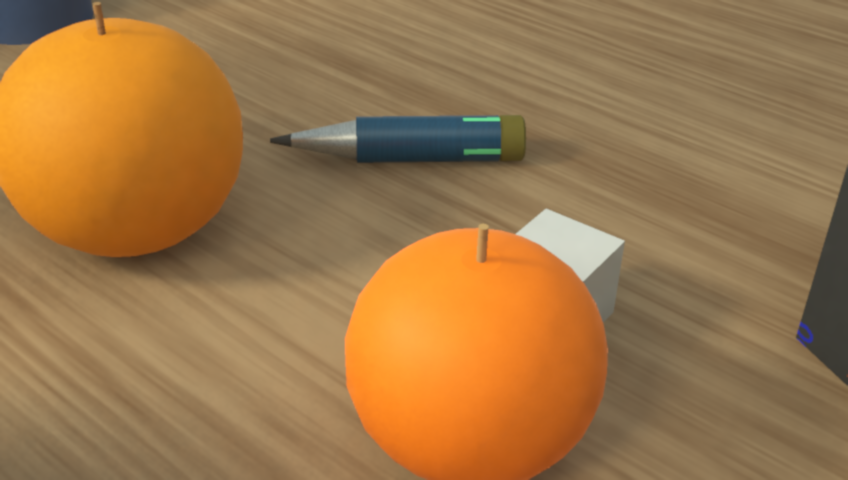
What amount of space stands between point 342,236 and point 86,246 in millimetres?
89

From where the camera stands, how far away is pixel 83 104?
31.8cm

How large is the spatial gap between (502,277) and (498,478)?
5.0 cm

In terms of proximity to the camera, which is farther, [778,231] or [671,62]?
[671,62]

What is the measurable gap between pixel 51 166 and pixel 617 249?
175mm

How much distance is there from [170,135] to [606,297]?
146 millimetres

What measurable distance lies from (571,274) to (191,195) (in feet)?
0.434

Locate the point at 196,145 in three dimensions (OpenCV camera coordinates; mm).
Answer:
(-72, -30, 332)

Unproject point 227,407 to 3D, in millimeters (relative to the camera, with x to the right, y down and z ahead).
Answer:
(-58, 49, 308)

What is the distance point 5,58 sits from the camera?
0.489 metres

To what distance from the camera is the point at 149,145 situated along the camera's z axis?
322mm

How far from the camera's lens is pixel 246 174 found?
1.350ft

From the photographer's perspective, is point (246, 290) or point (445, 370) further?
point (246, 290)

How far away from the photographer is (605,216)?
1.289ft

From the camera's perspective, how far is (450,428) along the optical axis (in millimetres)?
250

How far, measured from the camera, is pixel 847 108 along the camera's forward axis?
1.526 ft

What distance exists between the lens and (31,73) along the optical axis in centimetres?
32.6

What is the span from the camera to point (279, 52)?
499mm

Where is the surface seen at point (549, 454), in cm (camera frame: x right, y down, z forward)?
(3.1, 5.3, 26.1)

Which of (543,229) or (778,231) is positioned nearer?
(543,229)

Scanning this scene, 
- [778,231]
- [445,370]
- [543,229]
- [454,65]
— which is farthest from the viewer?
[454,65]

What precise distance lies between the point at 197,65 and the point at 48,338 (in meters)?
0.099

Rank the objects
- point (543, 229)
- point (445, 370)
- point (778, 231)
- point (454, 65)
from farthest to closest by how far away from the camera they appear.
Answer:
point (454, 65) → point (778, 231) → point (543, 229) → point (445, 370)
